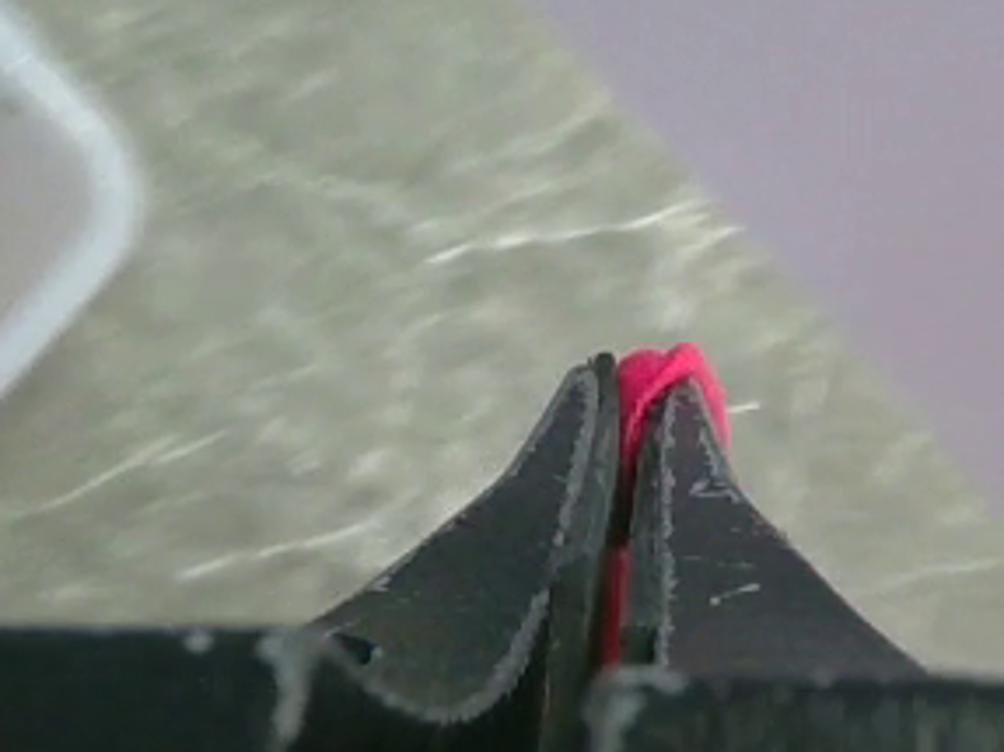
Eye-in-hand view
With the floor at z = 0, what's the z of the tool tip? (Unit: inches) 14.9
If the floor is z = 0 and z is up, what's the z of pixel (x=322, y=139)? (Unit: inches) 0.0
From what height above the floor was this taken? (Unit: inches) 19.2
